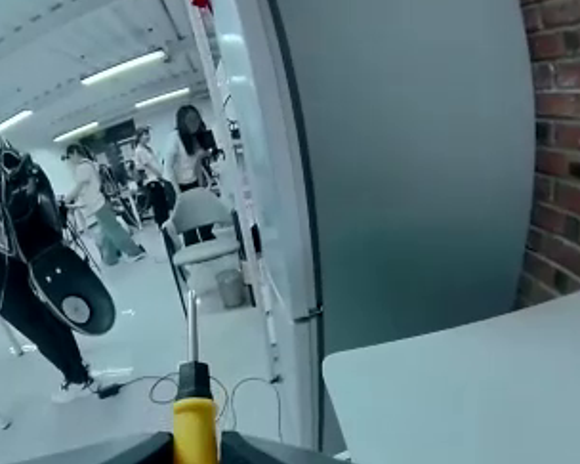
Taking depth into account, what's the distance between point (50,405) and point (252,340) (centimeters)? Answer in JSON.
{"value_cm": 124.1}

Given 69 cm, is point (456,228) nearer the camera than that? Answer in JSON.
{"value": true}

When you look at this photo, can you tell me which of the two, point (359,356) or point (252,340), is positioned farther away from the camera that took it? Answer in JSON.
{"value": "point (252,340)"}

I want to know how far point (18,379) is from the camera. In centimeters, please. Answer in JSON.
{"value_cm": 116.5}

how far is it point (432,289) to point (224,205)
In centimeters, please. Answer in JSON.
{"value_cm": 165.5}

